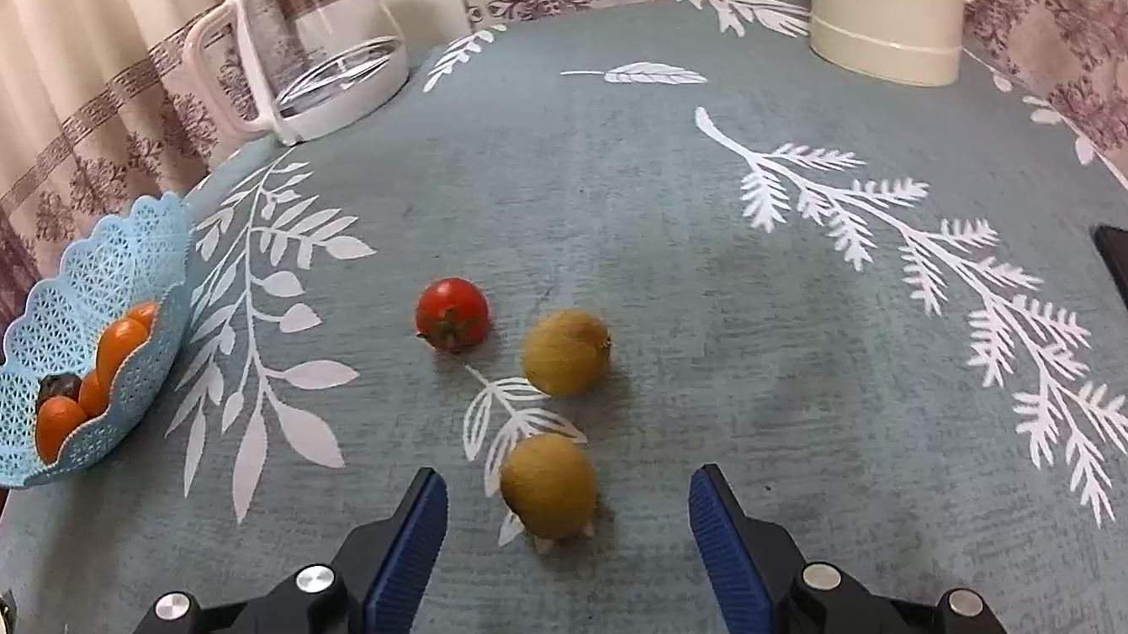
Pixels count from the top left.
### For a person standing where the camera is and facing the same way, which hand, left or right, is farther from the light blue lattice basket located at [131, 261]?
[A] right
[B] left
[A]

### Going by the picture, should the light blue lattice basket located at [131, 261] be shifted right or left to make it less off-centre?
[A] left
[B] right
[B]

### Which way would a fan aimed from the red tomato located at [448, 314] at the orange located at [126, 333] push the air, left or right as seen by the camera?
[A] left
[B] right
[A]

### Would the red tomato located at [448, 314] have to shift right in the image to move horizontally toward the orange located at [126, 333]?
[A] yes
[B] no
[B]

